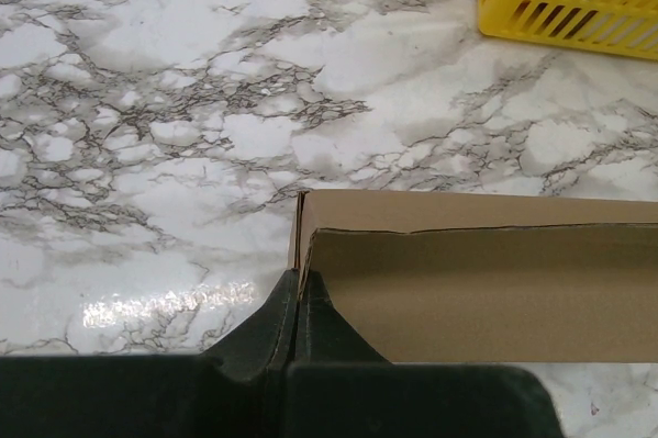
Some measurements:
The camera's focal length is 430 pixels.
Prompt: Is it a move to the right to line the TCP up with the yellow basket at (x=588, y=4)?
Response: yes

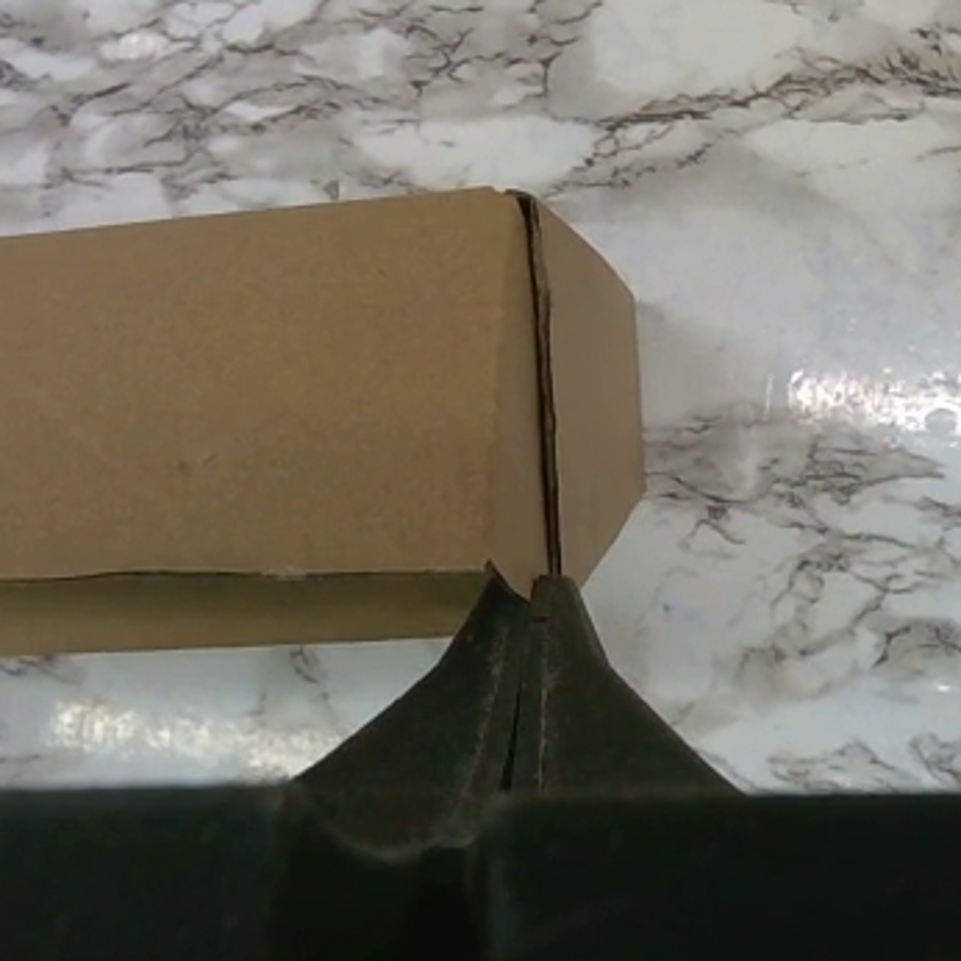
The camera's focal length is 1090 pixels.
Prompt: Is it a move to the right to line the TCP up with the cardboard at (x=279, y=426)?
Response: no

